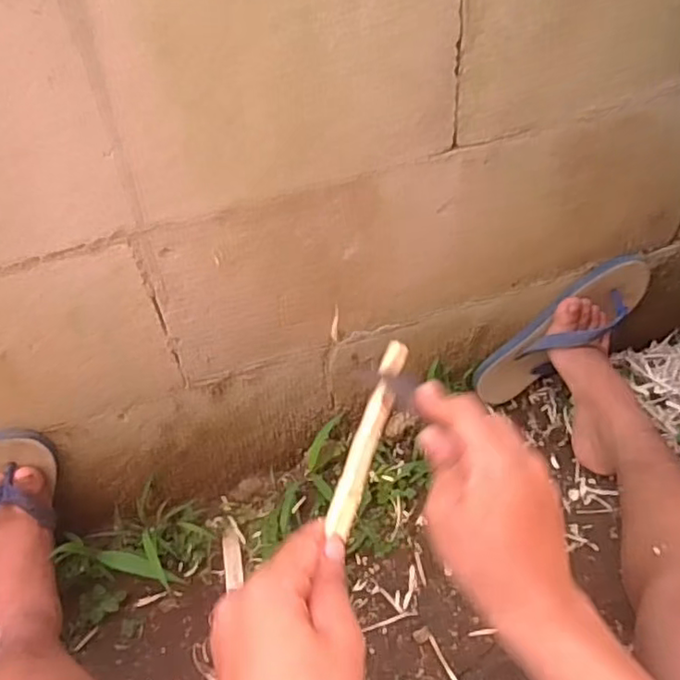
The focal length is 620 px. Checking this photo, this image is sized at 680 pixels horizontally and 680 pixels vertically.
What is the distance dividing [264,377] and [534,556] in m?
0.424

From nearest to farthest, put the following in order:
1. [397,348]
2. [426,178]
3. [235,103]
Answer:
[397,348] → [235,103] → [426,178]

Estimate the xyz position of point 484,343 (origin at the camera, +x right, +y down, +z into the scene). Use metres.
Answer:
(0.181, 0.004, 0.780)

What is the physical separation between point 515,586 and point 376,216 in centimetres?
37.6

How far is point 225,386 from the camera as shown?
2.256 feet

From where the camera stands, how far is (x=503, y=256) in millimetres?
691

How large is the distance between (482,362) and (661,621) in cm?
44.4

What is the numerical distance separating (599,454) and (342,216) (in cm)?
41.1

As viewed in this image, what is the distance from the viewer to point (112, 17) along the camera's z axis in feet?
1.349

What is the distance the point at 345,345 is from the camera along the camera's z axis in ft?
2.316

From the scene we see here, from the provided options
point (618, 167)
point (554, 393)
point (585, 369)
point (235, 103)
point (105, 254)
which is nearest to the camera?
point (235, 103)

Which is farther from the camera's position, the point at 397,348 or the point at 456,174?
the point at 456,174

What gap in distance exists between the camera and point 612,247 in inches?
29.06

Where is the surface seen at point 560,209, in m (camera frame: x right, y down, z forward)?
(0.236, -0.140, 0.669)

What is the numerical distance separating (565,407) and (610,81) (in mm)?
412

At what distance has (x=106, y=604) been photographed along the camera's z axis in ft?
2.353

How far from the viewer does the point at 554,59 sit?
1.794 ft

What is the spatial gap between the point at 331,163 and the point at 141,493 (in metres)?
0.472

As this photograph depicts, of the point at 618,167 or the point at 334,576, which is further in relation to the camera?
the point at 618,167

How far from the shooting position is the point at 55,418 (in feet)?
2.108

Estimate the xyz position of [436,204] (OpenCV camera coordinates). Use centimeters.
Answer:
(9.5, -13.4, 61.2)

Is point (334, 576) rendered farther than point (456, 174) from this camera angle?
No

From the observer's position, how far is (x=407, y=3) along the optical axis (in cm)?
47.0
